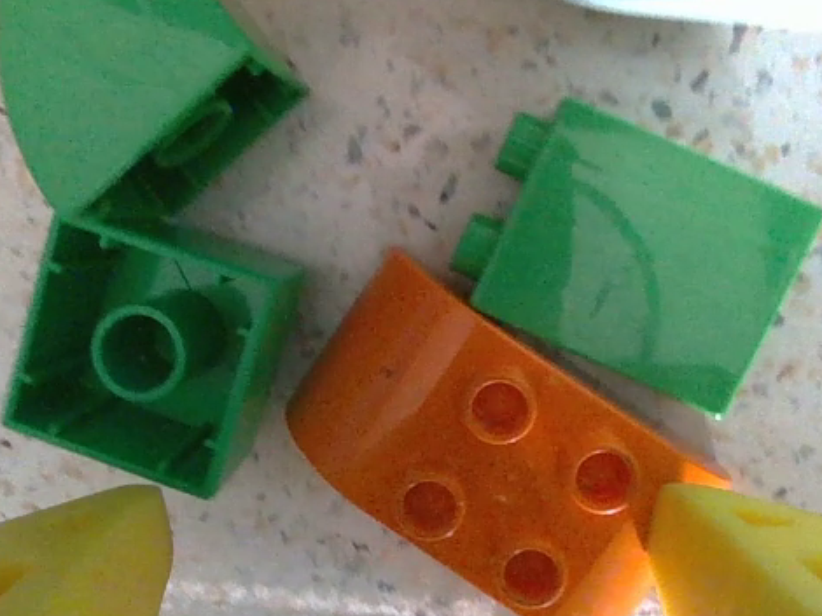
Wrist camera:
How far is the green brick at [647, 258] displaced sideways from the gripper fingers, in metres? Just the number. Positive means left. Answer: -0.032
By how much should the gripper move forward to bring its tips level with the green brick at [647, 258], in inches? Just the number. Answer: 0.6
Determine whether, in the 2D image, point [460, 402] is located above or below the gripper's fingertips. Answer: above
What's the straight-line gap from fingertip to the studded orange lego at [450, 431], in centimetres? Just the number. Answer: 1.3
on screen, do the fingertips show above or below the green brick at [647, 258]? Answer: below
